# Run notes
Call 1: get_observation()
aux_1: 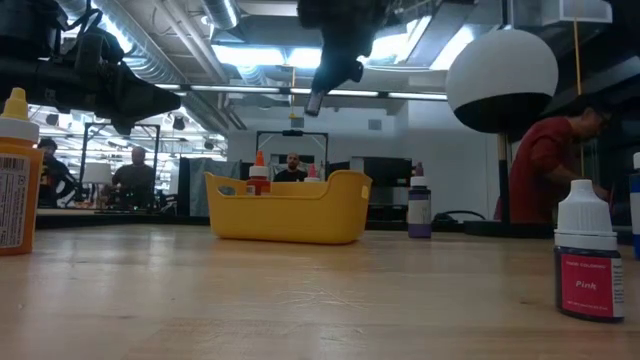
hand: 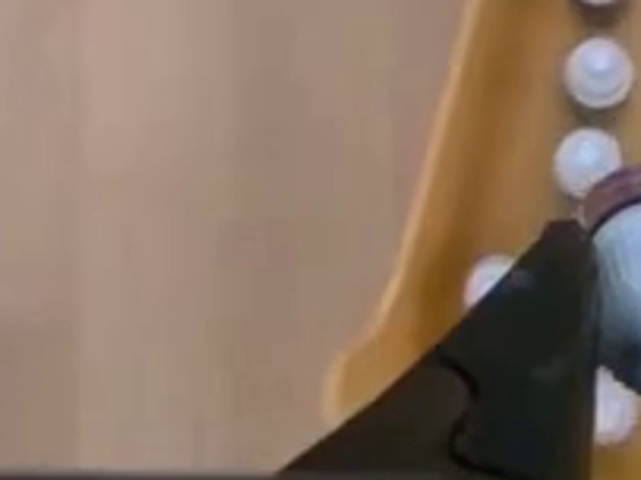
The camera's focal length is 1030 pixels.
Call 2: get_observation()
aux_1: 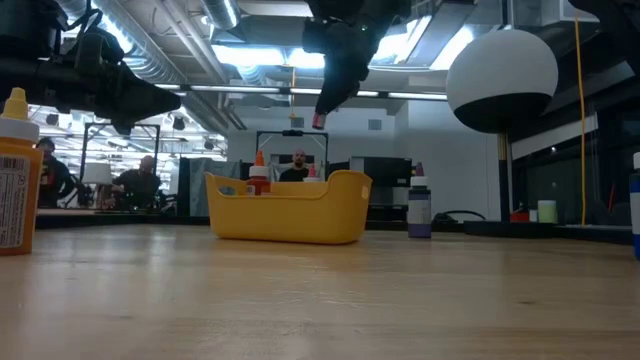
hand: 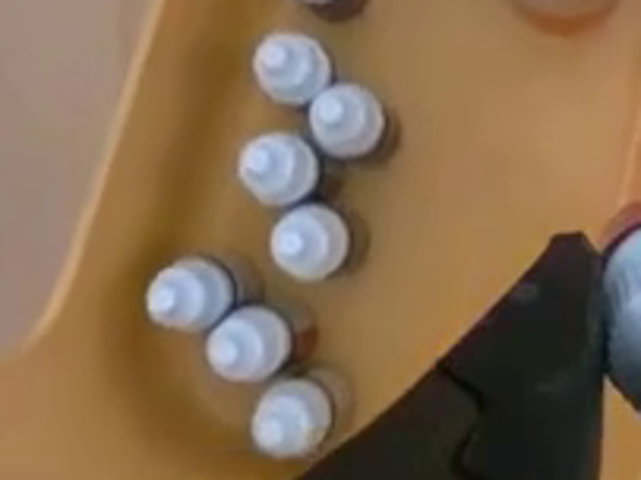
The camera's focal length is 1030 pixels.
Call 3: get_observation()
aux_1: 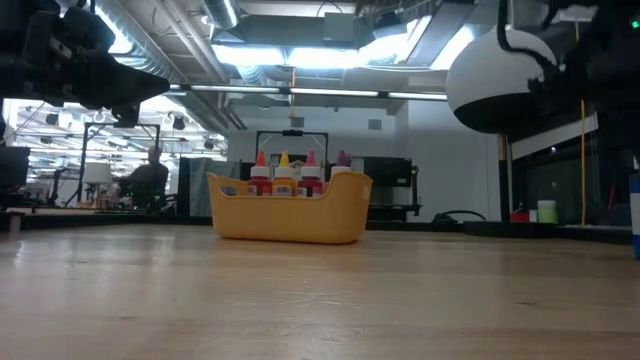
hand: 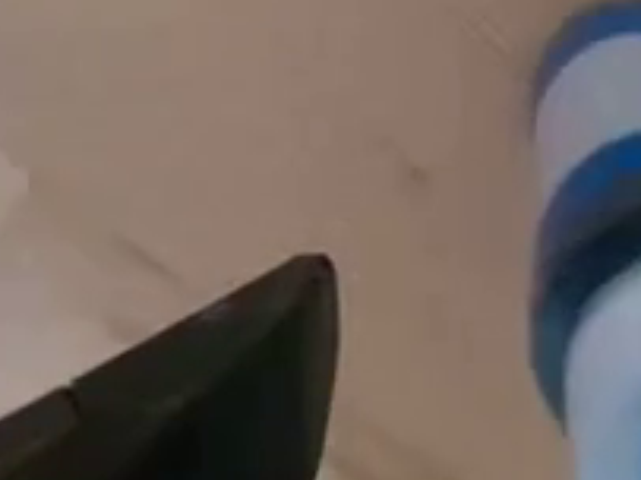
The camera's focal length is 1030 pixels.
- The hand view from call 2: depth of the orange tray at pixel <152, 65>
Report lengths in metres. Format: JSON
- {"value_m": 0.262}
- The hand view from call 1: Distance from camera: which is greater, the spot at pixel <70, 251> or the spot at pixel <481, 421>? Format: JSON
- {"value": "spot at pixel <70, 251>"}
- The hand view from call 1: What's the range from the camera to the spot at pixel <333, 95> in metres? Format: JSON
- {"value_m": 0.311}
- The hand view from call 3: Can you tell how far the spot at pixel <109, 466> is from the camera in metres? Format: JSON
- {"value_m": 0.070}
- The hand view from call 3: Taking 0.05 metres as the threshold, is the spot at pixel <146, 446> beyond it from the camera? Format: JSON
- {"value": true}
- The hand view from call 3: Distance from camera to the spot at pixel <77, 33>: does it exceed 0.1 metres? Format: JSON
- {"value": true}
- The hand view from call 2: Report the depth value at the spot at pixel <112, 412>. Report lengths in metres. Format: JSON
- {"value_m": 0.279}
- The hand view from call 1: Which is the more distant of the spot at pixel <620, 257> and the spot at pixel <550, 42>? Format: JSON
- {"value": "spot at pixel <550, 42>"}
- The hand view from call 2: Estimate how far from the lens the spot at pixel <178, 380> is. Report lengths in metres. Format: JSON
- {"value_m": 0.301}
